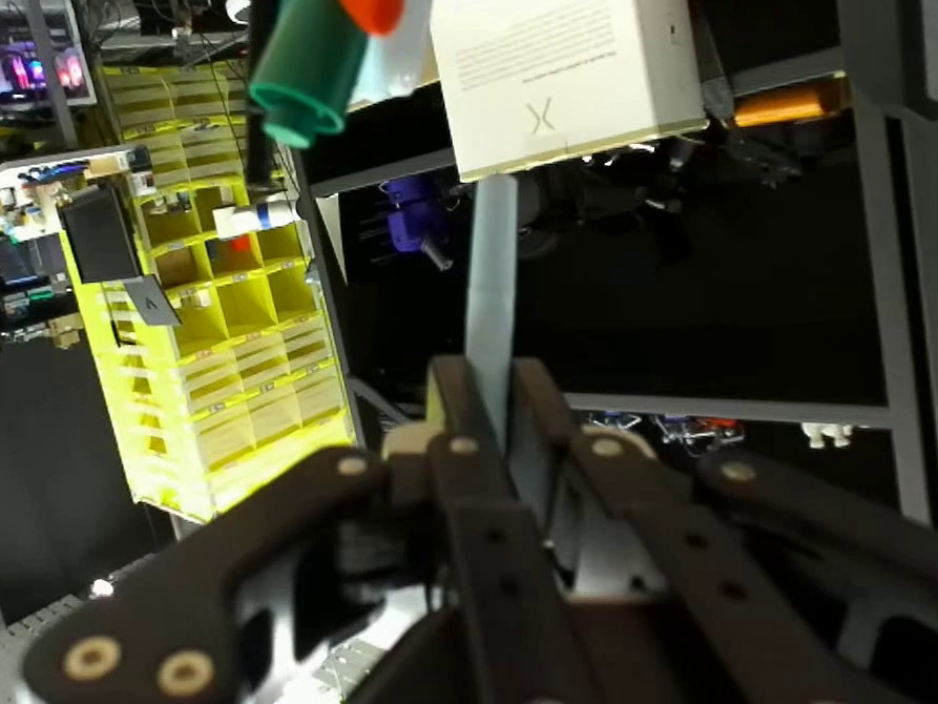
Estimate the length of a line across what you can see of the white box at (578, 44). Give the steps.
Physical size ≈ 18.5 cm
Edges: (438, 69), (689, 26)
Size in the image = √((689 - 438)² + (69 - 26)²) = 255 px
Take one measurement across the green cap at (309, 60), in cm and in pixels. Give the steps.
Physical size ≈ 1.7 cm
Edges: (265, 48), (357, 74)
Size in the image = √((357 - 265)² + (74 - 48)²) = 96 px
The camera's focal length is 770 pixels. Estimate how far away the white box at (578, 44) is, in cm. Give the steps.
Depth = focal length × physical size / size in the image = 770 × 18.5 / 255 = 55.9 cm
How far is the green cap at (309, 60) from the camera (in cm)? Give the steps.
Depth = focal length × physical size / size in the image = 770 × 1.7 / 96 = 13.6 cm
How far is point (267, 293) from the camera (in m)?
3.62
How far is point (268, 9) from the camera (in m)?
0.15
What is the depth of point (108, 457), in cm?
585.9
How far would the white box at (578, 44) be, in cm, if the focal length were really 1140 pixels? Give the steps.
Depth = focal length × physical size / size in the image = 1140 × 18.5 / 255 = 82.7 cm
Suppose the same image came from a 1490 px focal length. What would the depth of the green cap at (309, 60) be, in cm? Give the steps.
Depth = focal length × physical size / size in the image = 1490 × 1.7 / 96 = 26.4 cm
